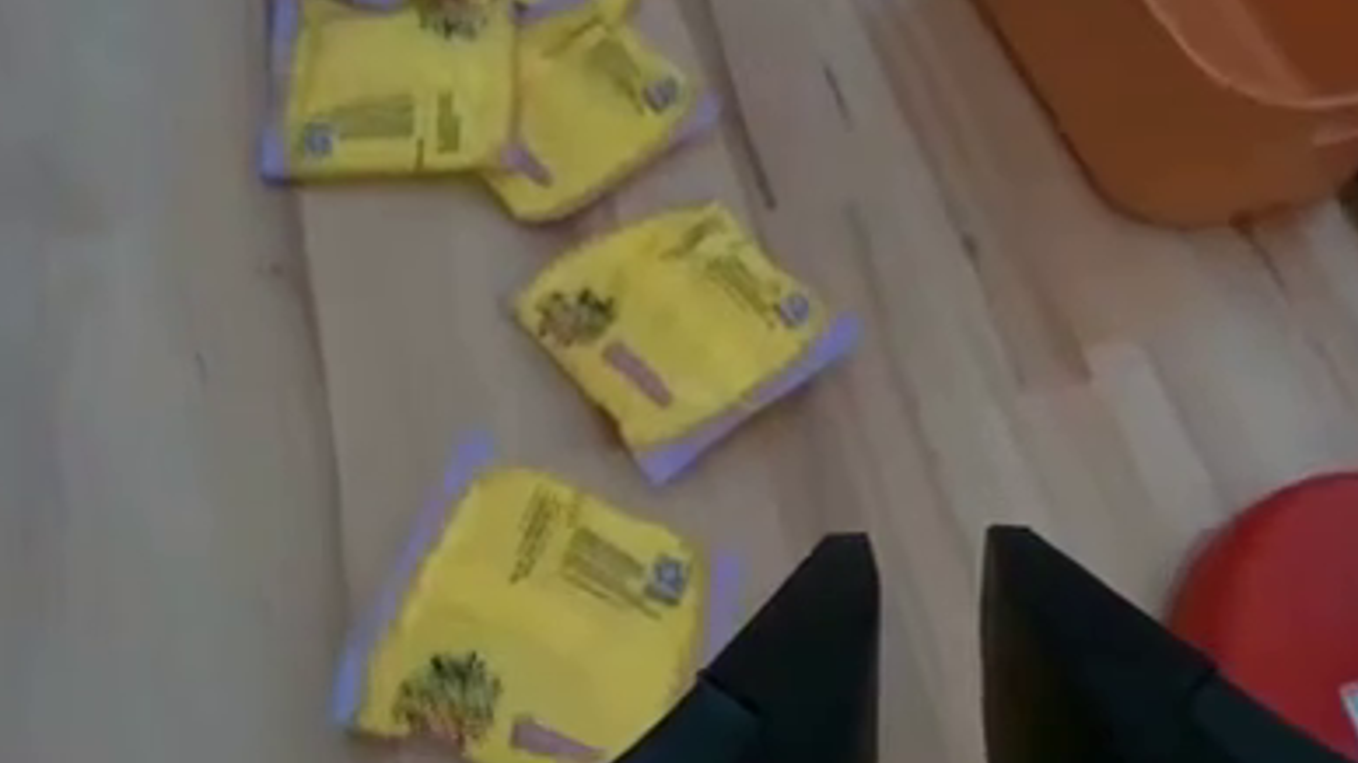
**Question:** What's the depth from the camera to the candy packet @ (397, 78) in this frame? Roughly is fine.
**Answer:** It's 36 centimeters away.

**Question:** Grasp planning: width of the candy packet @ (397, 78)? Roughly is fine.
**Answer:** 8 centimeters

